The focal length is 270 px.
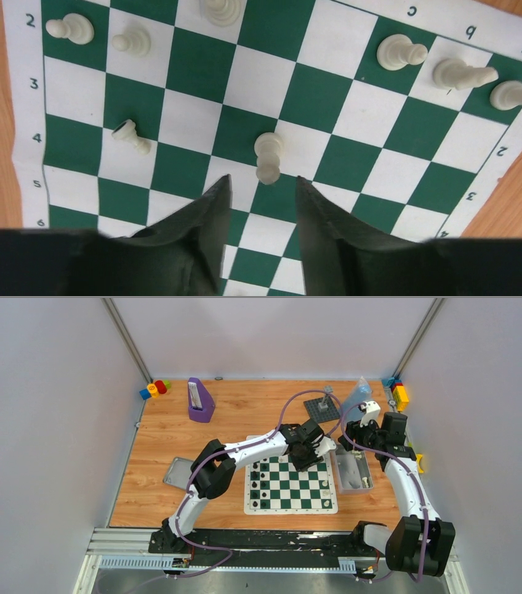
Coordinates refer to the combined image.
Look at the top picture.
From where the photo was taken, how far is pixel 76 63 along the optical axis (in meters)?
0.161

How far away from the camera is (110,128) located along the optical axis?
0.177 meters

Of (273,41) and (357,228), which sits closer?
(357,228)

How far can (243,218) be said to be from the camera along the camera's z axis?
0.669 feet

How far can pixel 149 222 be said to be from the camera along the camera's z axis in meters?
0.206

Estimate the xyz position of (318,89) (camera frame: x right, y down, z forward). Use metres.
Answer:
(0.033, -0.038, 0.166)

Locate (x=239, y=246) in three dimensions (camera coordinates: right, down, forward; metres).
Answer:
(-0.021, 0.077, 0.215)

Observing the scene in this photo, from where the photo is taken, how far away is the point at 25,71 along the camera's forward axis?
6.43 inches

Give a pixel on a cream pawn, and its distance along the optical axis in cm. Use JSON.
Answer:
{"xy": [269, 157], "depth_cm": 15.5}

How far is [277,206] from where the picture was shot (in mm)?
199

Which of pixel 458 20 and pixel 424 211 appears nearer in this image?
pixel 458 20

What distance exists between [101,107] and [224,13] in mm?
99

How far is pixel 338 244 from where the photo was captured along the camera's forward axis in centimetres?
6.4

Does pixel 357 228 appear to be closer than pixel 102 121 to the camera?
Yes

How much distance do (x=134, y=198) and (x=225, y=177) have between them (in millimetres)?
100

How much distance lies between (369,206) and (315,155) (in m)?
0.061

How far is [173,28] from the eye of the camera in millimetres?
153

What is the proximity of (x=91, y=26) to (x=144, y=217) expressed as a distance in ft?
0.438
